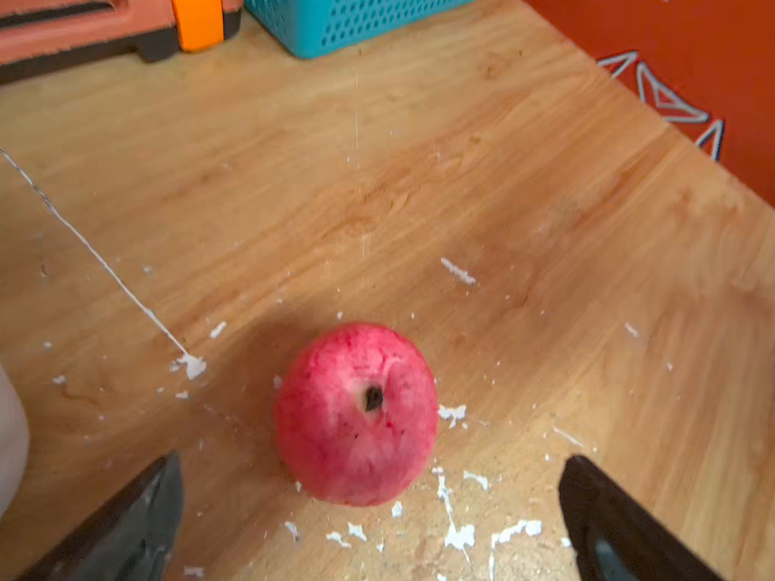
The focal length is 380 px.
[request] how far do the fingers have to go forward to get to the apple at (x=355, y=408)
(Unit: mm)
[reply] Looks like 40 millimeters.
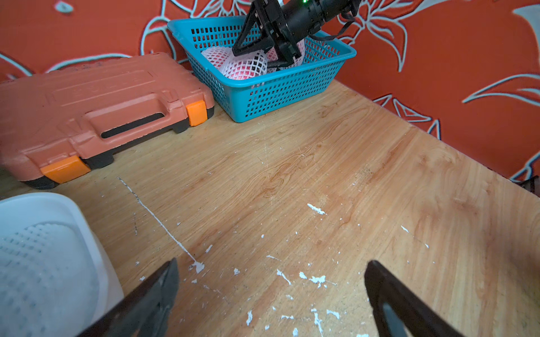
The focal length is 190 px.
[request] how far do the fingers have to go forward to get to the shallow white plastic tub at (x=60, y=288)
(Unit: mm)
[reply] Looks like 53 millimeters.
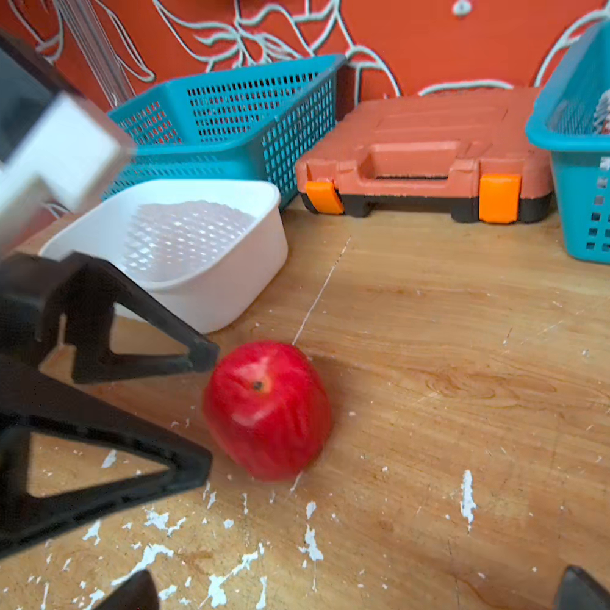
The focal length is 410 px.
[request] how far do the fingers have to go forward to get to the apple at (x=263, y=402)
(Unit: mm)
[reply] Looks like 120 millimeters.
